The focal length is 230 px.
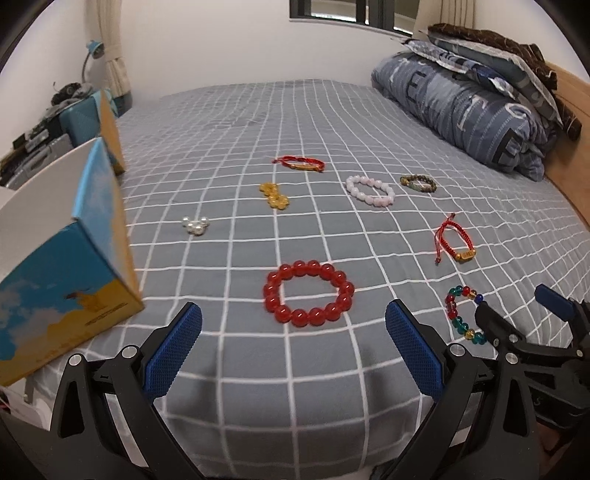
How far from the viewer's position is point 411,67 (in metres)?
0.655

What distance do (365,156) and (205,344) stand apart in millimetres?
423

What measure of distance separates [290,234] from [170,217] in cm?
16.0

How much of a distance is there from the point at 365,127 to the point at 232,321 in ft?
2.154

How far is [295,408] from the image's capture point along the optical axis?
0.397 feet

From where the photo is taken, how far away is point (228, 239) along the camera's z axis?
24.0 centimetres

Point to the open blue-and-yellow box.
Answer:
[62,254]

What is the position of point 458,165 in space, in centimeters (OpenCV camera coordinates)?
(39.8, -18.3, 41.6)

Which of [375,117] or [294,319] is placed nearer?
[294,319]

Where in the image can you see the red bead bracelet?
[309, 293]

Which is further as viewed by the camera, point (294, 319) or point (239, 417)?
point (294, 319)

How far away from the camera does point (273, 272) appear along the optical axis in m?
0.203

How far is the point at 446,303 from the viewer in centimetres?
17.9

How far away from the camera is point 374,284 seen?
0.199 meters

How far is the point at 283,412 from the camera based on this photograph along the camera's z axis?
11.9 cm

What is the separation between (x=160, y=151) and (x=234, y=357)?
1.751 feet

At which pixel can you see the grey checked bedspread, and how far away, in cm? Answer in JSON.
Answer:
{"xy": [228, 122], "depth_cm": 62.7}

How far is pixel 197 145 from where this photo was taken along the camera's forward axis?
0.478 metres

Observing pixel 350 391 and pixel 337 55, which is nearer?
pixel 350 391

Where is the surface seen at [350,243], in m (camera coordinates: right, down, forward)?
(0.061, 0.002, 0.237)
